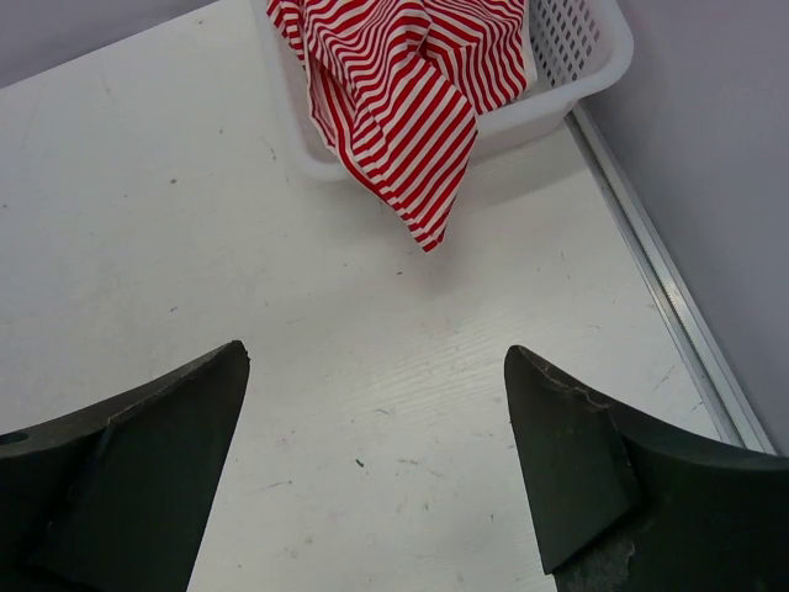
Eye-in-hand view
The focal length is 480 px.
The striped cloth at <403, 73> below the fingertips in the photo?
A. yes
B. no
B.
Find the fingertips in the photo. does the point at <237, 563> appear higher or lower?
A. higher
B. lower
B.
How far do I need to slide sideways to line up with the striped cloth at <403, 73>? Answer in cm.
1.1 cm right
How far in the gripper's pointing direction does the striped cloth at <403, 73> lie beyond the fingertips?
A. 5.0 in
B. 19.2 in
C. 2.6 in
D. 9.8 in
D.
